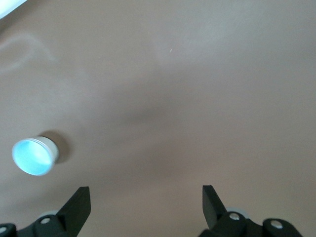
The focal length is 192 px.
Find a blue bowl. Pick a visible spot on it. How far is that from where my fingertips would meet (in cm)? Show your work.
Where the fingertips would meet: at (146, 188), depth ≈ 16.4 cm
Blue bowl: at (31, 157), depth ≈ 61.8 cm
Ahead = object depth − fingertip depth = 61.8 − 16.4 = 45.4 cm
Right of the fingertips ≈ -40.6 cm
Down from the fingertips ≈ 6.4 cm
Distance = √(ahead² + right² + down²) = √(45.4² + (-40.6)² + 6.4²) = 61.2 cm
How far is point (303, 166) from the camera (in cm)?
55.9
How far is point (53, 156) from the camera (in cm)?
60.2
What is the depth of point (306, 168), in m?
0.560
